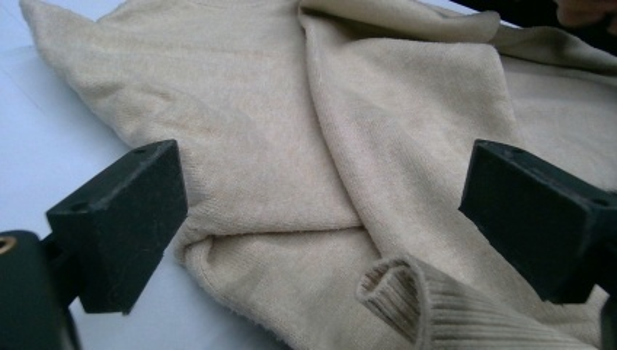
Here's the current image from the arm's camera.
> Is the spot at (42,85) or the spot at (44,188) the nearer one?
The spot at (44,188).
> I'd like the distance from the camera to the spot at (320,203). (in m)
Roughly 0.151 m.
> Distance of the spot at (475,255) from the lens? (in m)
Roughly 0.128 m.
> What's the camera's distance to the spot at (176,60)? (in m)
Roughly 0.212 m.
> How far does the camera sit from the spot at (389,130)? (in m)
Roughly 0.182 m.
